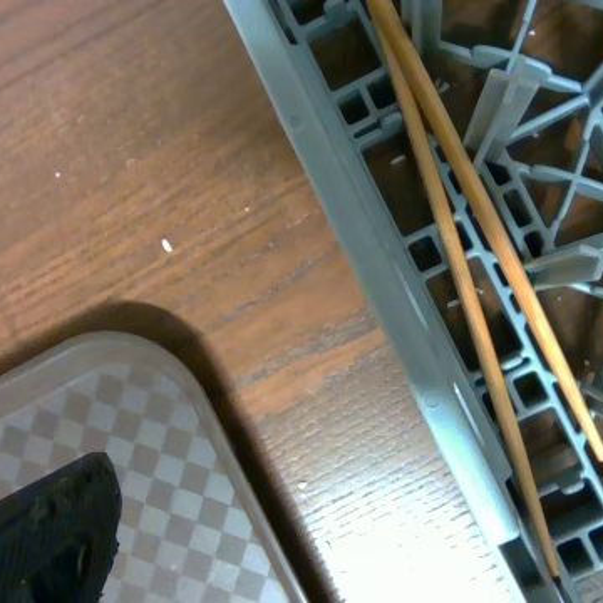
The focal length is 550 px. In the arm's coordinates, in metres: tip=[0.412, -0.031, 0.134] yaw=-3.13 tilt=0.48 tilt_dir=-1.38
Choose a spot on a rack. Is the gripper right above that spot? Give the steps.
Rack: pixel (340, 185)
Where the gripper would land: (401, 392)
Error right in the picture ≈ -0.011 m
Error up in the picture ≈ 0.066 m
Picture right, in the arm's axes = (cos(yaw), sin(yaw)) = (cos(-3.13), sin(-3.13)) = (-1.000, -0.012)
Picture up, in the arm's axes = (-sin(yaw), cos(yaw)) = (0.012, -1.000)
Move = error right × picture right + error up × picture up = -0.011 × (-1.000, -0.012) + 0.066 × (0.012, -1.000) = (0.012, -0.066) m
New position = tip + move = (0.412, -0.031) + (0.012, -0.066) = (0.424, -0.097) m
Distance to move = √(0.012² + (-0.066)²) = 0.067 m
Lined up (within 0.02 m)? 0.067 ≥ 0.02, so no
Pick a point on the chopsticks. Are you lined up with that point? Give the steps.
Chopsticks: pixel (511, 265)
Where the gripper would land: (401, 392)
Error right in the picture ≈ 0.043 m
Error up in the picture ≈ 0.053 m
Picture right, in the arm's axes = (cos(yaw), sin(yaw)) = (cos(-3.13), sin(-3.13)) = (-1.000, -0.012)
Picture up, in the arm's axes = (-sin(yaw), cos(yaw)) = (0.012, -1.000)
Move = error right × picture right + error up × picture up = 0.043 × (-1.000, -0.012) + 0.053 × (0.012, -1.000) = (-0.042, -0.054) m
New position = tip + move = (0.412, -0.031) + (-0.042, -0.054) = (0.370, -0.085) m
Distance to move = √((-0.042)² + (-0.054)²) = 0.068 m
Lined up (within 0.02 m)? 0.068 ≥ 0.02, so no
